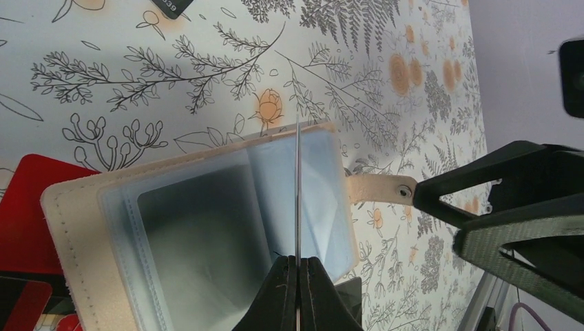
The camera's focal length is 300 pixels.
Q: What distance separates pixel x=150, y=14 from pixel x=46, y=252? Answer in inches. Tell me briefly.
A: I get 3.9 in.
Q: What's the range from the camera to pixel x=569, y=200? Answer in inches. Tell me briefly.
A: Close to 4.7 in.
Q: What margin of depth does pixel x=306, y=168 have over pixel x=150, y=14? Answer in inches. Tell me briefly.
A: Roughly 2.0 in farther from the camera.
Q: How far apart, point to point, are pixel x=154, y=38 and pixel x=569, y=200? Answer in inches. Tell me briefly.
A: Best guess: 7.2 in.
Q: Okay, pixel x=46, y=252 versus pixel x=470, y=40: which one's closer to the camera? Tell me briefly.
A: Pixel x=46, y=252, I think.
Q: What's the camera's distance to pixel x=507, y=315? Answer in inches. Tell me briefly.
A: Around 19.4 in.
Q: How far does the camera sit from pixel x=154, y=38? Answer in inches. Tell me briefly.
A: Its depth is about 5.0 in.
